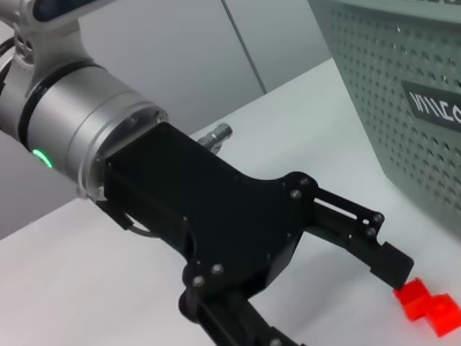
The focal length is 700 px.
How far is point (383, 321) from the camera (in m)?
0.37
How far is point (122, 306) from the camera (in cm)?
48.0
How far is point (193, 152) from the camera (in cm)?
35.6
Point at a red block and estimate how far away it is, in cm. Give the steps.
Pixel: (446, 316)
Opposite edges: (434, 297), (452, 329)
Span in the image = sqrt((452 - 434)^2 + (329 - 297)^2) = 37 px
True span: about 1.8 cm
Distance from the camera = focal length * true span / span in the image = 700 * 1.8 / 37 = 34.1 cm
